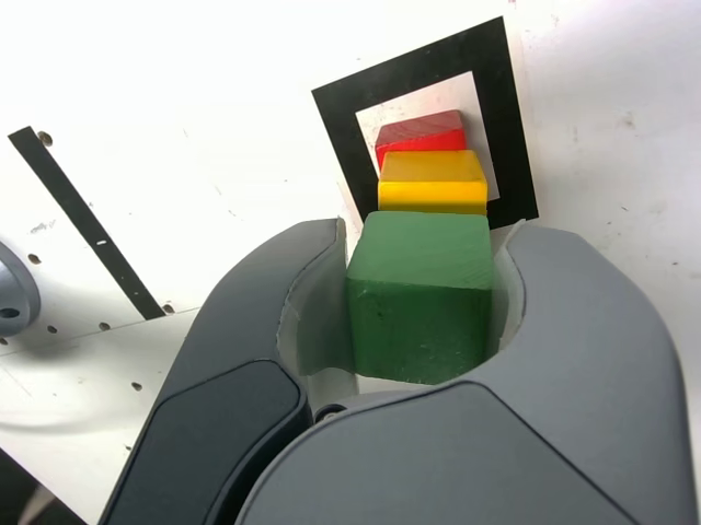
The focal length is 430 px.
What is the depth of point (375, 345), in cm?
12.0
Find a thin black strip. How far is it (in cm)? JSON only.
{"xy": [25, 141], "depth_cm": 26.2}
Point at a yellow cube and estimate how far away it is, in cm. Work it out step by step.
Location: (420, 181)
Edges: (379, 182), (485, 182)
Apparent size = 485 - 379 = 106 px
True size ≈ 3.7 cm
Distance from the camera = focal length * true size / apparent size = 430 * 3.7 / 106 = 15.0 cm
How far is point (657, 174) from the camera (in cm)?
22.0
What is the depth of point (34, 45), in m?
0.232
